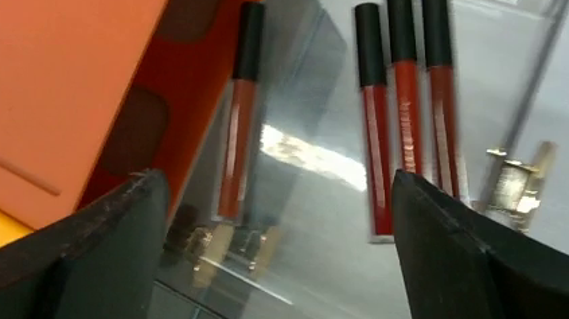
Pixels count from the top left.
[request] Look at the small gold clip at (x=519, y=176): is the raised orange lid at (x=39, y=3) to its left or its right in the photo?
[reply] Left
[request] Would the fingertips overshoot the small gold clip at (x=519, y=176) if the gripper advanced 30mm?
[reply] Yes
[request] In the photo, compared with the raised orange lid at (x=39, y=3), is the small gold clip at (x=519, y=176) down or up?
[reply] Down
